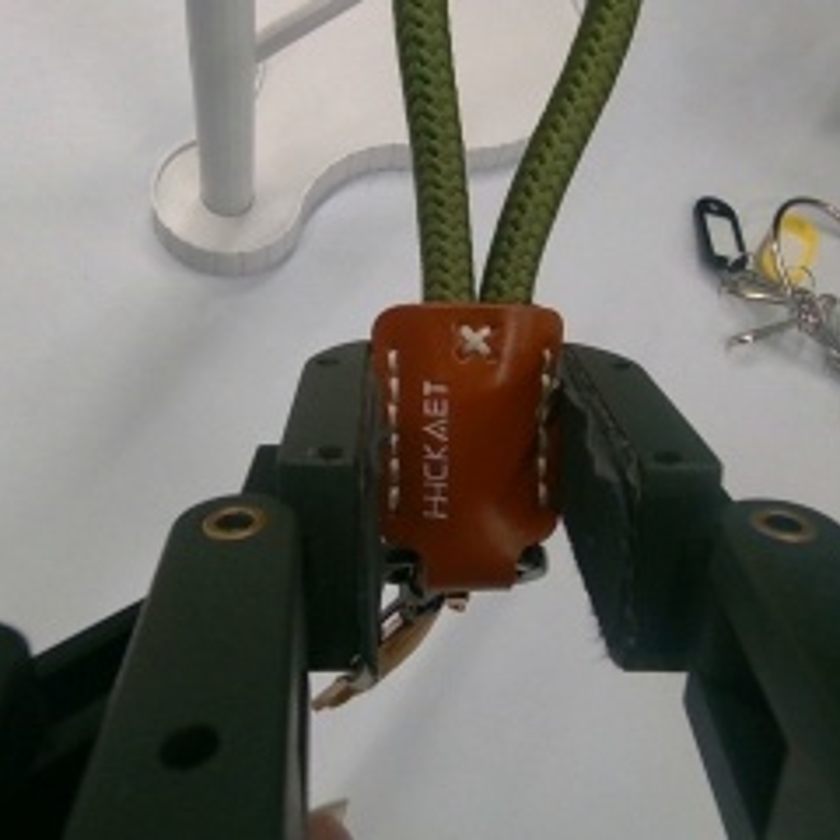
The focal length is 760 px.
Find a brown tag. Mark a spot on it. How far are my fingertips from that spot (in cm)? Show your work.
Where the fingertips would meet: at (453, 387), depth ≈ 10.8 cm
Brown tag: at (463, 355), depth ≈ 10.3 cm
Ahead = object depth − fingertip depth = 10.3 − 10.8 = -0.5 cm
Right of the fingertips ≈ 0.1 cm
Down from the fingertips ≈ -0.4 cm
Total distance = √(ahead² + right² + down²) = √((-0.5)² + 0.1² + (-0.4)²) = 0.6 cm
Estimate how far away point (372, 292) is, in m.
0.31
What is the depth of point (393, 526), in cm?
10.9
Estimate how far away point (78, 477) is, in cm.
25.5
